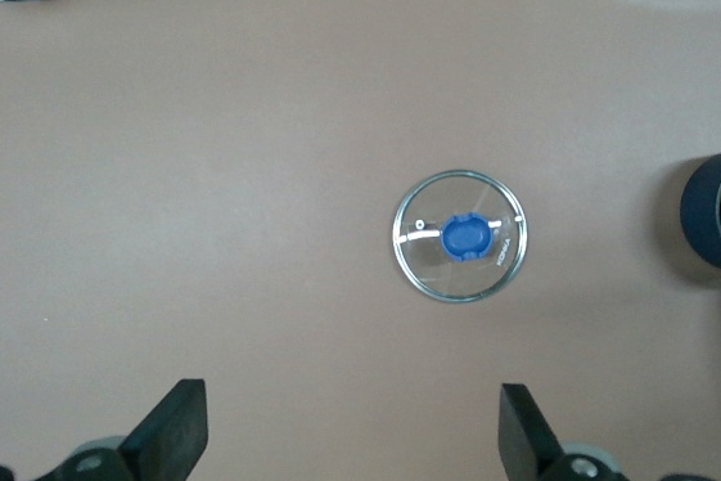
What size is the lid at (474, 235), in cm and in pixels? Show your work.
Physical span ≈ 17.5 cm
Opposite edges: (392, 235), (526, 235)
Span in the image = 526 - 392 = 134 px
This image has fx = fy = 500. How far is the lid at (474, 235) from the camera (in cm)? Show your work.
Distance = focal length × physical span / span in the image = 500 × 17.5 / 134 = 65.3 cm
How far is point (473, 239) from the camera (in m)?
0.599
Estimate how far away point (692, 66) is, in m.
0.656
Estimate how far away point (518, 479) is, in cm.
12.8
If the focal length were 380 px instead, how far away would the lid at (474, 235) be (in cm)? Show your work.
Distance = focal length × physical span / span in the image = 380 × 17.5 / 134 = 49.6 cm
